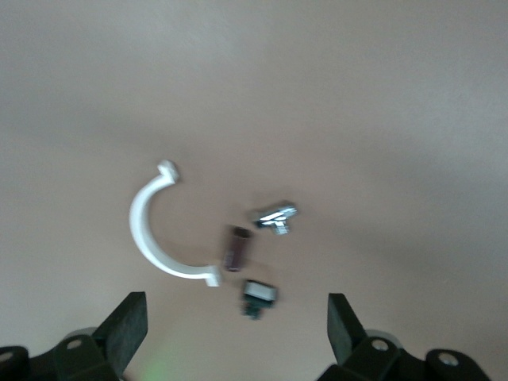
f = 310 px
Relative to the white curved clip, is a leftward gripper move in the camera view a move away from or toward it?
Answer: Toward.
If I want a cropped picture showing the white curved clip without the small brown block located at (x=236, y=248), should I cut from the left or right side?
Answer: Right.
